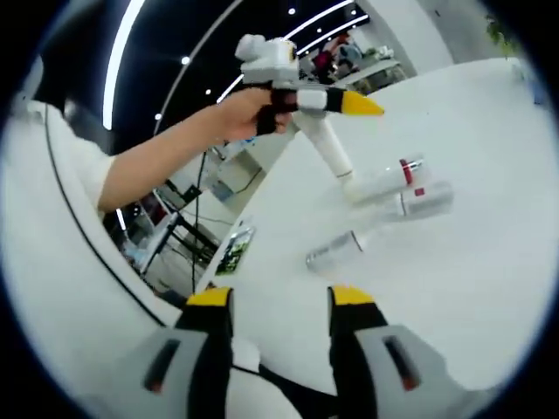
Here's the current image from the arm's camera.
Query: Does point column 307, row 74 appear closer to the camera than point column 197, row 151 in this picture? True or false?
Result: False.
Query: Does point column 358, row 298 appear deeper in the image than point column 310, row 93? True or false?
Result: False.
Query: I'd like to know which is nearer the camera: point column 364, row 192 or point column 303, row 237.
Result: Point column 364, row 192.
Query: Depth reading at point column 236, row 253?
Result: 48.8 centimetres.
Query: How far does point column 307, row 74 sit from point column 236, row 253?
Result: 579.8 centimetres.
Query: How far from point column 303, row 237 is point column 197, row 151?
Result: 24.8 centimetres.
